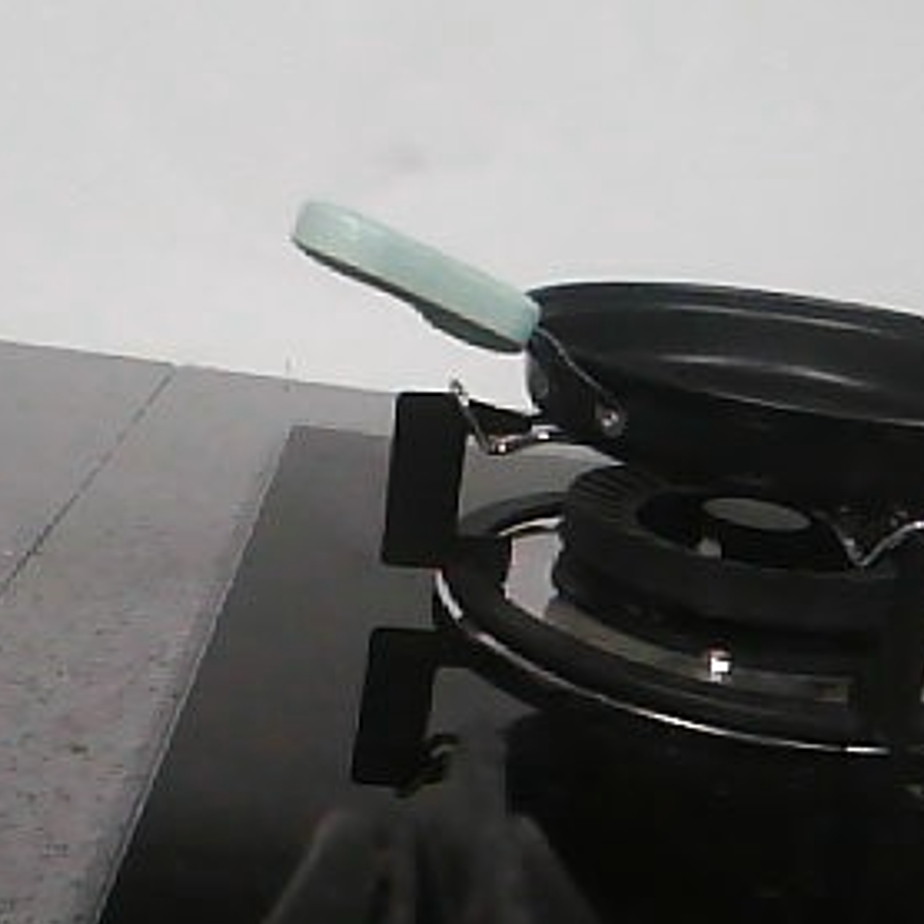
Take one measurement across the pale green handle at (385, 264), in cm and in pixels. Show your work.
Actual size ≈ 6.1 cm
Opposite edges: (297, 222), (531, 334)
Apparent size = √((531 - 297)² + (334 - 222)²) = 259 px
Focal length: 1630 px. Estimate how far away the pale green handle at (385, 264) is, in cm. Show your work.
Distance from the camera = focal length × actual size / apparent size = 1630 × 6.1 / 259 = 38.4 cm
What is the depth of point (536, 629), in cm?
42.1
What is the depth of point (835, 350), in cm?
51.3
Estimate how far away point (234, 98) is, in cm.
69.2
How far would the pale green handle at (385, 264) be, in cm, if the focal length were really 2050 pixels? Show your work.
Distance from the camera = focal length × actual size / apparent size = 2050 × 6.1 / 259 = 48.3 cm
